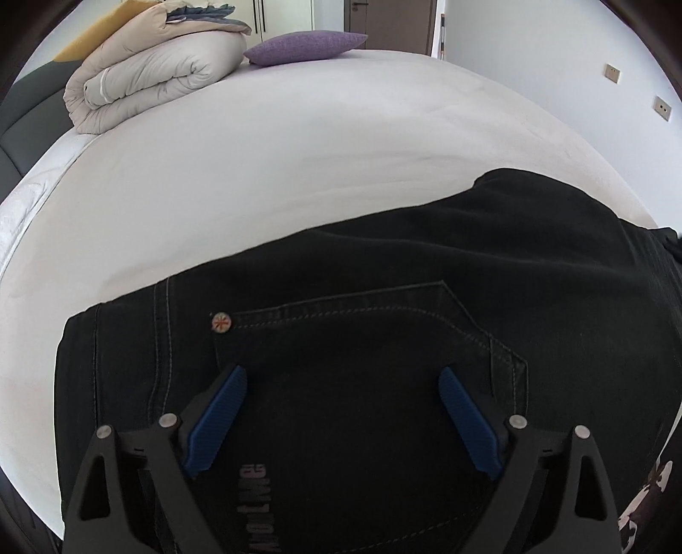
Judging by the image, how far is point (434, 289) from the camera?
5.35 inches

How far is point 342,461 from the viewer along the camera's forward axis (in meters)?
0.10

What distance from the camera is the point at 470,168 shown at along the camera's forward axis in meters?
0.24

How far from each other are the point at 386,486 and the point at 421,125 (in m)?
0.38

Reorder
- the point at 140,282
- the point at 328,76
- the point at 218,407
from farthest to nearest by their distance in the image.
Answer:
the point at 328,76 > the point at 140,282 > the point at 218,407

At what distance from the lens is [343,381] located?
0.12 metres

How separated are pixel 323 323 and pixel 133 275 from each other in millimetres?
175

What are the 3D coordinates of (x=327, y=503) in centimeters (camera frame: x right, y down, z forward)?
(-0.6, 9.5, 9.2)

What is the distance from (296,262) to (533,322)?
5.81 inches

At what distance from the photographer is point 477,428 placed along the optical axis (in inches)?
2.74

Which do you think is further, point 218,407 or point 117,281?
point 117,281

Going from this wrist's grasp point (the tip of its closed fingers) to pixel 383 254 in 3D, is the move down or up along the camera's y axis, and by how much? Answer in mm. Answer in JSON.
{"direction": "up", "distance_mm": 57}

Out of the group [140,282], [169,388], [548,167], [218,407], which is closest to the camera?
[218,407]

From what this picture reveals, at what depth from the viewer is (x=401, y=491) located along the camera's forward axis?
9.4cm

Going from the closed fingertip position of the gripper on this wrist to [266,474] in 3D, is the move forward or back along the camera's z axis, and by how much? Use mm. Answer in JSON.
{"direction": "back", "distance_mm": 32}

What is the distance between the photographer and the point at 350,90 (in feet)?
1.30

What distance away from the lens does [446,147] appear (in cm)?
25.9

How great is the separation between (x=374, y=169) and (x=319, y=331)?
0.571ft

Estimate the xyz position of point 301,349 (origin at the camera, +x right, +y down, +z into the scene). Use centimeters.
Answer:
(-1.9, 2.7, 12.7)

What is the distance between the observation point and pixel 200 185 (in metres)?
0.23

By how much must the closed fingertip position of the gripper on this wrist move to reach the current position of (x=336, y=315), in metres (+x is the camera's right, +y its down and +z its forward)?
(-0.002, -0.023, 0.001)

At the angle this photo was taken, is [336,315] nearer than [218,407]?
No

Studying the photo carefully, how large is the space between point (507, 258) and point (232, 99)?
0.60 meters

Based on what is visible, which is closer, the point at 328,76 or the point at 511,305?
the point at 511,305

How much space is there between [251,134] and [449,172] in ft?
0.84

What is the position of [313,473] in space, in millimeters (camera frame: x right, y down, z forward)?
(-13, 82, 100)

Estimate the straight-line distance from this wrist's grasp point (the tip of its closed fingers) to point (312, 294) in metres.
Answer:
0.04
